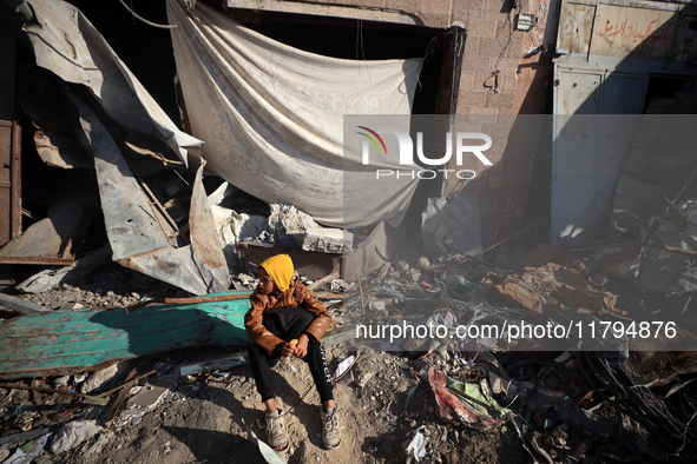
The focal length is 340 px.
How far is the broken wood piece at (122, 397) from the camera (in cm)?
214.0
